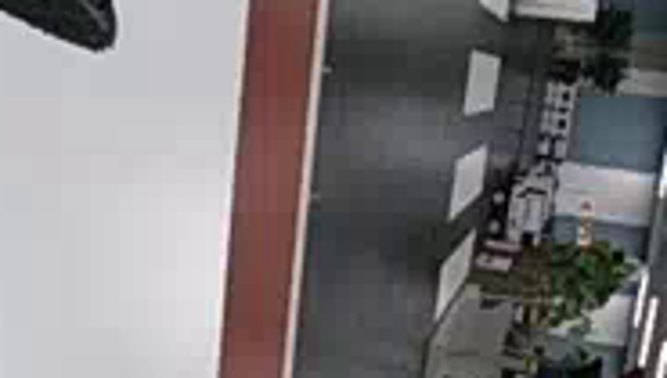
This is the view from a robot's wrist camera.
Estimate the distance from the camera to the surface at 200,264.
Answer: ~0.53 m.
The surface at 441,264 — depth?
Answer: ~6.62 m.
Measure the straight-line distance from the surface at 200,264 to the surface at 283,365.
Answer: ~2.77 m.
How far is the surface at 131,361 from me, looking through this camera?
Answer: ~0.47 m.
